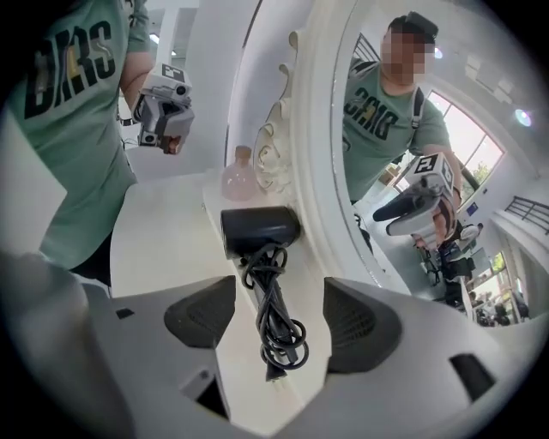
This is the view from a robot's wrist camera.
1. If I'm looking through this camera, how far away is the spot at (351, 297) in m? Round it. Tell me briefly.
Roughly 0.05 m.
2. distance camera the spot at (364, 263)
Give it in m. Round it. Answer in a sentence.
The camera is 0.14 m from the spot at (364, 263).
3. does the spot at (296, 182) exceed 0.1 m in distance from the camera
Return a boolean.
True
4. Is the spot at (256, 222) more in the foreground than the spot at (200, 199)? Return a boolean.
True
